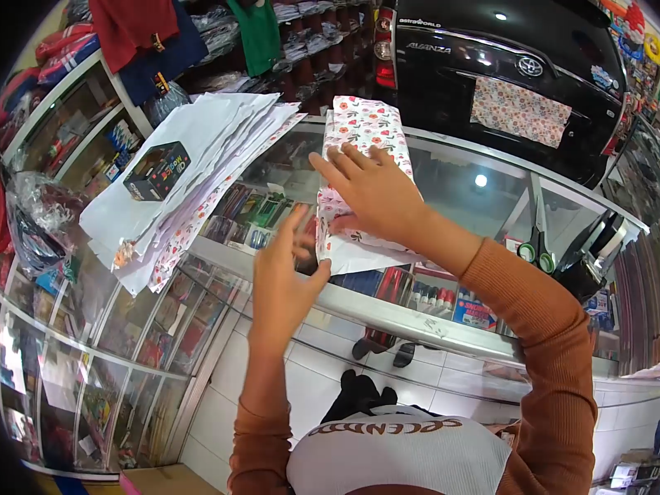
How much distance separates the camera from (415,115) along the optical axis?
1772mm

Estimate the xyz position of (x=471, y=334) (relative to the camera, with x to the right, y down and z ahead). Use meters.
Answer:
(0.157, 0.097, 0.239)

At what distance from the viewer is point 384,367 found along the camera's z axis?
1.16 metres

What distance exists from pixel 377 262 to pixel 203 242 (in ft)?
0.90

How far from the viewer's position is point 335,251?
0.33 m

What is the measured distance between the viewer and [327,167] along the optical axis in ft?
0.91

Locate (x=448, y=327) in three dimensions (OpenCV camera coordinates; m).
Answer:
(0.131, 0.089, 0.251)

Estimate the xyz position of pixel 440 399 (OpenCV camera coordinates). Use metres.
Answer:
(0.548, 0.773, 1.031)

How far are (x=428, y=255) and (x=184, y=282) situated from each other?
131.3 centimetres

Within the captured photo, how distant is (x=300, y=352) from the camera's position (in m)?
1.28

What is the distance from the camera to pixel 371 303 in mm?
280

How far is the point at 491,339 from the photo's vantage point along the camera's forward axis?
23.0cm

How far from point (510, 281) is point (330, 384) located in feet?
3.96

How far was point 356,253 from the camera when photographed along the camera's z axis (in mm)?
313

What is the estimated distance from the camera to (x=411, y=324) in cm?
26.2
